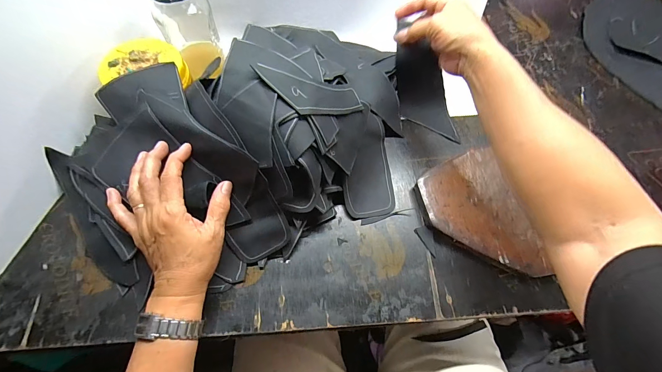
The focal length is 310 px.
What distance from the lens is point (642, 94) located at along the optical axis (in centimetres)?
51.0

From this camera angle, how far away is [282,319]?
1.130ft

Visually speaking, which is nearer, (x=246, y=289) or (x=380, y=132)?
(x=246, y=289)

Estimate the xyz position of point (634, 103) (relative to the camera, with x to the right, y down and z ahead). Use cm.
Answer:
(48.8, -13.3, 50.0)

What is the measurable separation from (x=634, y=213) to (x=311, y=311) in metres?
0.304

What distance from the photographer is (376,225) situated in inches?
15.66

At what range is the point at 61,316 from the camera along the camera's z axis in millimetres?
336

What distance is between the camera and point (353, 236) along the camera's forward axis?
1.278 feet

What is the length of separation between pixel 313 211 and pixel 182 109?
187 millimetres

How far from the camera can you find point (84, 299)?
0.343 meters

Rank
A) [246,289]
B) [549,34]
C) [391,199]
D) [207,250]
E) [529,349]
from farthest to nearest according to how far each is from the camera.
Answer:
[529,349]
[549,34]
[391,199]
[246,289]
[207,250]

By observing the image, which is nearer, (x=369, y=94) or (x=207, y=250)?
(x=207, y=250)

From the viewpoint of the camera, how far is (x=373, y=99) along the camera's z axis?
421 millimetres

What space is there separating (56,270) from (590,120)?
75.2cm

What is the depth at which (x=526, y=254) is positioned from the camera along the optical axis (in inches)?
14.48

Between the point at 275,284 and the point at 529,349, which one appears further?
the point at 529,349

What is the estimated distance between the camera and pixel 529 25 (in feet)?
1.876

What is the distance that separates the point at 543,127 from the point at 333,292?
0.901 ft

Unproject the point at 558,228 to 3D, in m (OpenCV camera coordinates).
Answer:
(0.203, 0.038, 0.278)

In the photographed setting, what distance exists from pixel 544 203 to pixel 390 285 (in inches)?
7.09

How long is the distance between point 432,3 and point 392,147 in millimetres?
185

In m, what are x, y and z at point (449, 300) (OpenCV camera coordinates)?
(0.138, 0.133, 0.362)

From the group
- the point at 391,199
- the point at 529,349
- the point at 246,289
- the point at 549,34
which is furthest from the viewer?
the point at 529,349
